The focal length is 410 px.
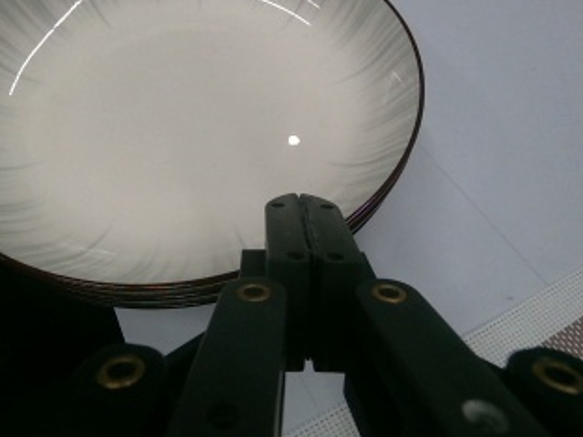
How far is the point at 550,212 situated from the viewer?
0.593 ft

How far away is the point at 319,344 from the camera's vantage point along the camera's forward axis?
8.1cm

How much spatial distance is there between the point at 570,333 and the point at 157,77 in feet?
0.685

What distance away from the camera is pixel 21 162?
0.551ft

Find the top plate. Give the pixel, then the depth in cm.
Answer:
(151, 144), 18.2 cm

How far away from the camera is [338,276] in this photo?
78 mm

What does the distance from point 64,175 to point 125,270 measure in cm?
5.8

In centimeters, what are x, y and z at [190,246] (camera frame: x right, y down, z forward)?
(-4.0, 1.1, 15.9)

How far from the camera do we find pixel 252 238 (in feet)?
0.532

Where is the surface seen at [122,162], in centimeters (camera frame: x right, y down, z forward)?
(-7.6, -2.5, 17.6)

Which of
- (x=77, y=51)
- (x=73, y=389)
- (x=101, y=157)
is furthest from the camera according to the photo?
(x=77, y=51)

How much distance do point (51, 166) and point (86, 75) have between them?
55 mm

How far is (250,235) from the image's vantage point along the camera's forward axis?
0.535 ft

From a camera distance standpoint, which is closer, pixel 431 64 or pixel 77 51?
pixel 77 51

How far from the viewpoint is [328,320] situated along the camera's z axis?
7.9cm

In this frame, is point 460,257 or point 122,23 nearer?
point 460,257

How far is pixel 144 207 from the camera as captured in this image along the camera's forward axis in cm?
16.7
